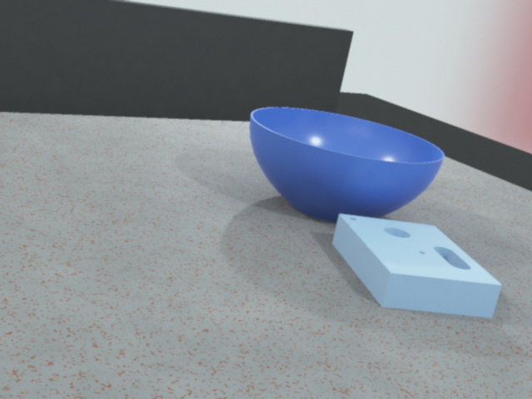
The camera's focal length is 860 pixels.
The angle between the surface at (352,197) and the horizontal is 56°.
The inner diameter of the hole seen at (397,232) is 2 centimeters.
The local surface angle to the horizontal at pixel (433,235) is 0°.
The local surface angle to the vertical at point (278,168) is 28°.
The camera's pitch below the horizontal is 16°.
